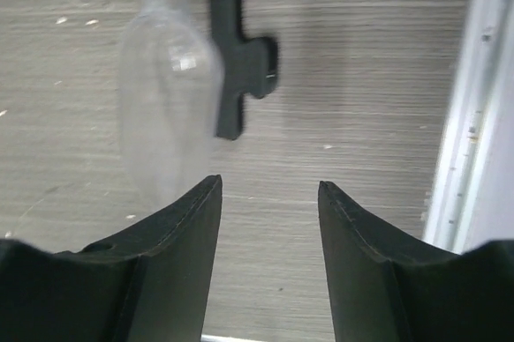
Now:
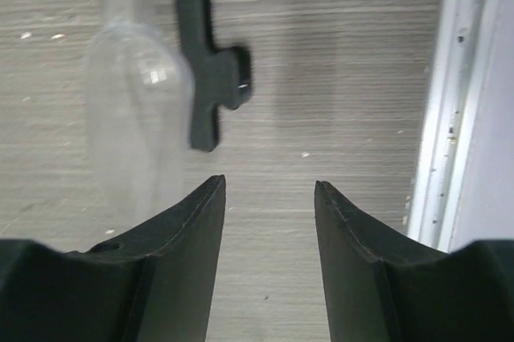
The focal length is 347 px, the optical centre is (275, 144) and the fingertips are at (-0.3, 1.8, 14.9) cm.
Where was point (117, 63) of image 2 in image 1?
[148, 50]
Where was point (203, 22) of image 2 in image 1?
[234, 12]
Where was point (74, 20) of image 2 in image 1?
[109, 7]
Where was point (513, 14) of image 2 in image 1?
out of view
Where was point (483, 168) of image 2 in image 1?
[503, 169]
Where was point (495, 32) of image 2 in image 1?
out of view
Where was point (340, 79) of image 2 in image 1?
[365, 73]
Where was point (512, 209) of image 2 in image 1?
out of view
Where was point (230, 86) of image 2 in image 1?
[258, 75]
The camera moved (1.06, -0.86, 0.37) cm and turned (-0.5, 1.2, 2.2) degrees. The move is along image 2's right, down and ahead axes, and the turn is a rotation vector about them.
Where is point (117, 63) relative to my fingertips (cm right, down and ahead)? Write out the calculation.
In image 1: (148, 50)
Lens distortion: small
With the camera's turn undone = (148, 50) rotated by (0.5, -1.2, -2.2) degrees = (136, 51)
Parallax in x = 136 - 117 = 19 px
Pixels from centre = 136 - 275 = -139 px
Depth = (focal length * move right - pixels from centre * move ahead) / parallax = (347 * 1.06 - (-139) * 0.37) / 19 = (367.82 - (-51.43)) / 19 = 419.25 / 19 = 22.1 cm
Right of the camera = (x - centre x) * depth / focal length = (117 - 275) * 22.1 / 347 = -10.1 cm
Down from the camera = (y - centre y) * depth / focal length = (63 - 144) * 22.1 / 347 = -5.2 cm
Offset = (right, down, depth) - fingertips = (-10.1, -5.2, 22.1) - (-0.3, 1.8, 14.9) = (-9.8, -7.0, 7.2) cm
Would the fingertips close on that exact spot? no
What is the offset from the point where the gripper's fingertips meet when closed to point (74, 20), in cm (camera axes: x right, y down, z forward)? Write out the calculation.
In image 1: (109, 7)
Lens distortion: small
With the camera's turn undone = (109, 7) rotated by (0.5, -1.2, -2.2) degrees = (94, 9)
Parallax in x = 94 - 74 = 20 px
Pixels from centre = 94 - 275 = -181 px
Depth = (focal length * move right - pixels from centre * move ahead) / parallax = (347 * 1.06 - (-181) * 0.37) / 20 = (367.82 - (-66.97)) / 20 = 434.79 / 20 = 21.7 cm
Right of the camera ~ -12.7 cm
Down from the camera ~ -7.9 cm
Offset = (right, down, depth) - fingertips = (-12.7, -7.9, 21.7) - (-0.3, 1.8, 14.9) = (-12.4, -9.7, 6.8) cm
Would the fingertips close on that exact spot? no
